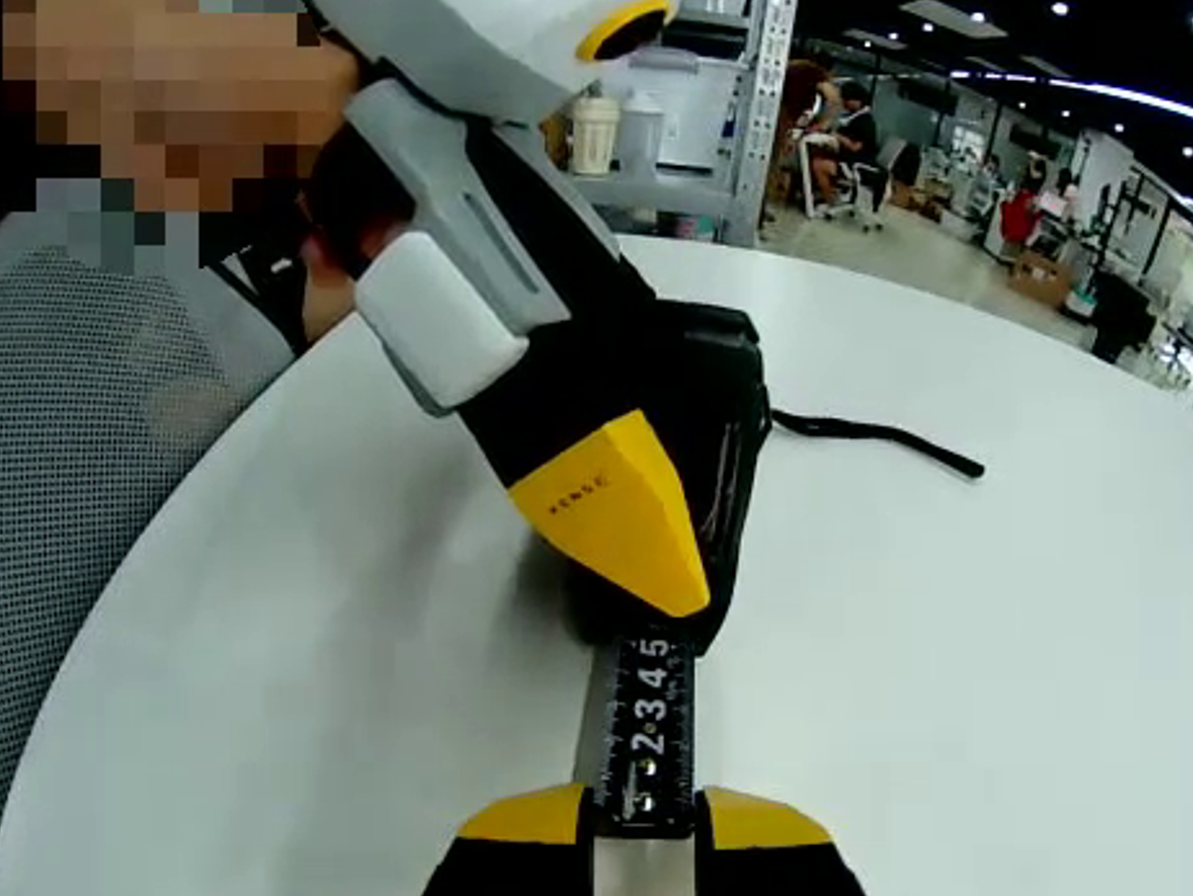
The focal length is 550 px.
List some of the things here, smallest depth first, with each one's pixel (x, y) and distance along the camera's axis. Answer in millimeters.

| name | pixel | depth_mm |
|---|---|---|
| metal shelf | [664, 192] | 795 |
| cardboard box | [1034, 274] | 3150 |

